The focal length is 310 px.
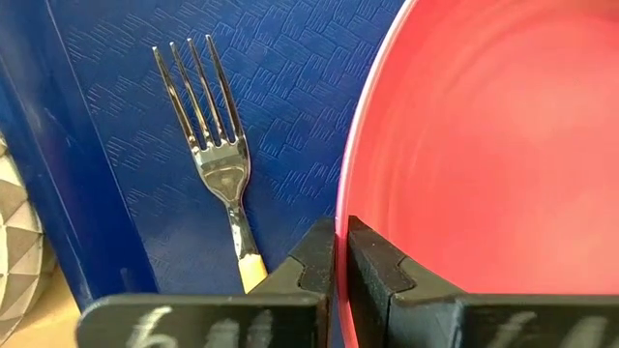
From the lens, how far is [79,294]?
0.120 m

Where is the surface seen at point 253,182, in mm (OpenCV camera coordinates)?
(-26, 2, 143)

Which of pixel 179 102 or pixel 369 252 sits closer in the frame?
pixel 369 252

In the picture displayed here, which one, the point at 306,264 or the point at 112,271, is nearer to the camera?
the point at 306,264

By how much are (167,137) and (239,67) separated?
4.4 centimetres

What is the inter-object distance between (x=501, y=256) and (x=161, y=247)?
154 mm

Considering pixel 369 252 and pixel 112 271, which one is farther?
pixel 112 271

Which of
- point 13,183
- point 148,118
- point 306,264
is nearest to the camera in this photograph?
point 306,264

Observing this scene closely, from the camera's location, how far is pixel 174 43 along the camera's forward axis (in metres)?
0.132

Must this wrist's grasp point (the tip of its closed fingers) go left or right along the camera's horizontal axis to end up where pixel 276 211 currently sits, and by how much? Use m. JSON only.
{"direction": "left", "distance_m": 0.027}

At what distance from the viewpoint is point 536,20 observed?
12.4 centimetres

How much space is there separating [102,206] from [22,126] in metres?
0.039

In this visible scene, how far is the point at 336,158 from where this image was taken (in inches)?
5.79

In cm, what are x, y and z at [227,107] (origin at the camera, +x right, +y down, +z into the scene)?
(-3.7, -3.0, 13.7)

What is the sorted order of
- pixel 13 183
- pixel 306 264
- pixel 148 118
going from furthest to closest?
pixel 148 118 → pixel 13 183 → pixel 306 264

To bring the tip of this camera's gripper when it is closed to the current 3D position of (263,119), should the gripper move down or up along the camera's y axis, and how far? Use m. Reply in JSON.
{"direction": "up", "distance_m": 0.045}

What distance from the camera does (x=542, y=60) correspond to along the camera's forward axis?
0.131m

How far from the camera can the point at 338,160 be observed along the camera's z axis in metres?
0.147

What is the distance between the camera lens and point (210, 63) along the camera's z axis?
134mm

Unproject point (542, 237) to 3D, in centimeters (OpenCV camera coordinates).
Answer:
(10.8, 2.8, 14.5)

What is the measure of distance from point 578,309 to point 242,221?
0.123 metres

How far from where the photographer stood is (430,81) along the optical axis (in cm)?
11.3

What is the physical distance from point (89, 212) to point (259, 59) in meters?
0.095

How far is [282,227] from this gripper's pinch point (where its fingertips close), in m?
0.045

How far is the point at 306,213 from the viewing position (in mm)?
148

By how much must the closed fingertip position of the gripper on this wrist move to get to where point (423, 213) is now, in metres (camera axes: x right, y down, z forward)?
(0.034, -0.005, 0.015)

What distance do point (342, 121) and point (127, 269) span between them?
115 millimetres
